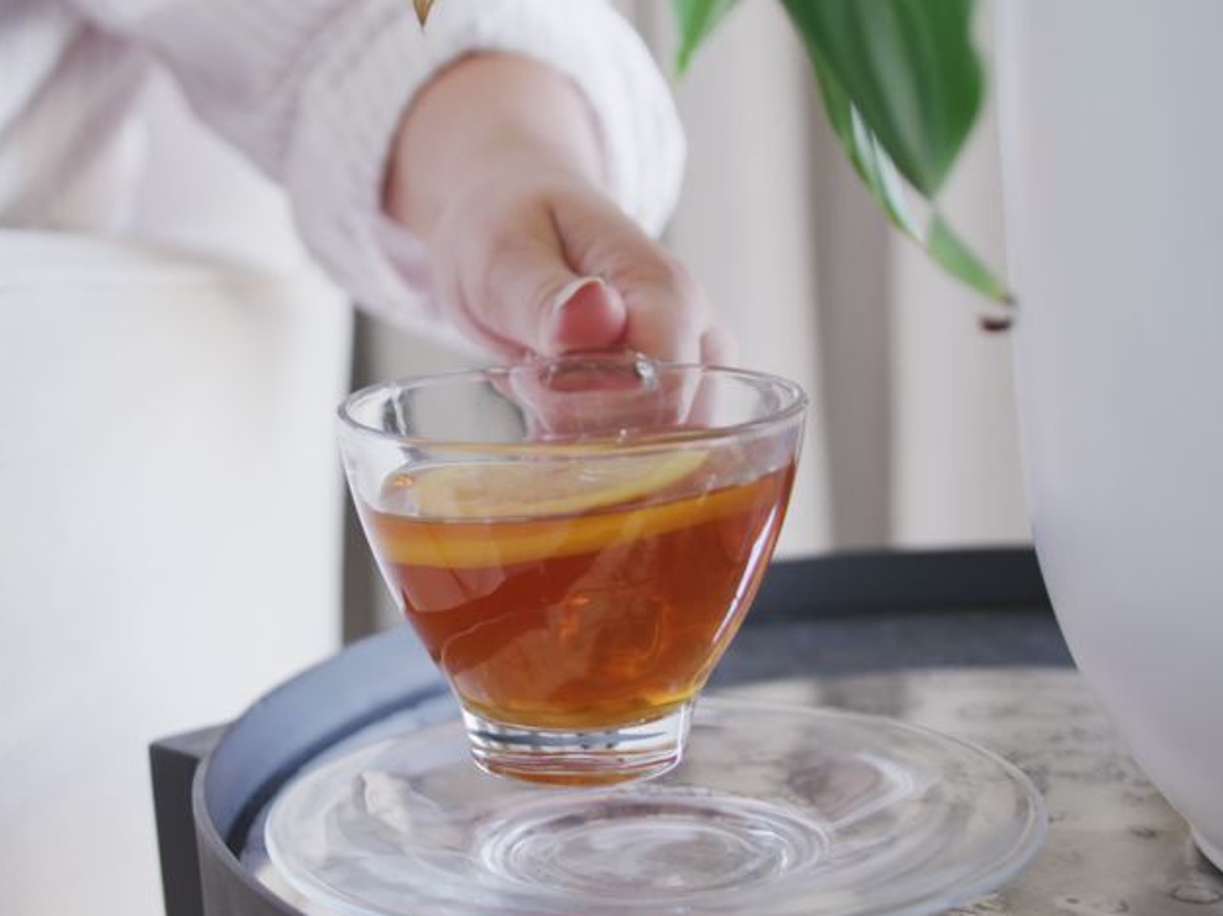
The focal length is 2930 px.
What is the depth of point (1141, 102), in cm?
47.6
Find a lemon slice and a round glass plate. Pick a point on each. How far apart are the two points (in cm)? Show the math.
Lemon slice: at (542, 483), depth ≈ 52.2 cm
Round glass plate: at (659, 842), depth ≈ 54.3 cm
Offset in the image plane ≈ 7.0 cm
Depth offset = 54.3 - 52.2 = 2.1 cm
Straight-line distance = √(offset in the image plane² + depth offset²) = √(7.0² + 2.1²) = 7.3 cm
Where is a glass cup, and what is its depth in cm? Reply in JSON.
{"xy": [577, 545], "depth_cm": 52.2}
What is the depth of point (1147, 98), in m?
0.475
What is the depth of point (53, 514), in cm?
67.1
